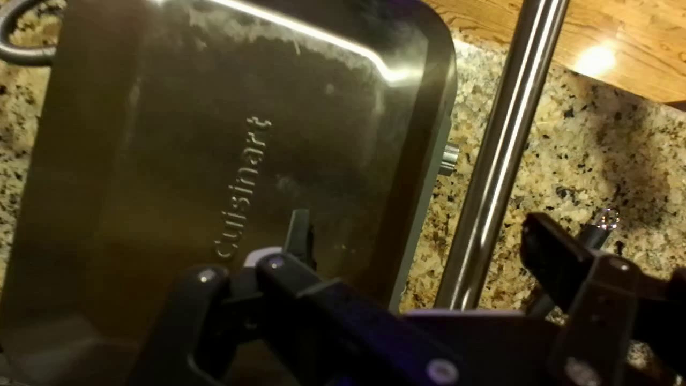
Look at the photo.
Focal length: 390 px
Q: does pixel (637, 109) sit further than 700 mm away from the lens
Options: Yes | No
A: No
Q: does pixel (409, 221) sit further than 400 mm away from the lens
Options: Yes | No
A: No
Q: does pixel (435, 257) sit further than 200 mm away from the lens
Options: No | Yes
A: Yes
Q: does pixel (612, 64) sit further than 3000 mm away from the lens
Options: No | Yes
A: No
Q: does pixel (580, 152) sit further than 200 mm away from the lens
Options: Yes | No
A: Yes
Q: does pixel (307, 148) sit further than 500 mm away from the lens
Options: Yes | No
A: No
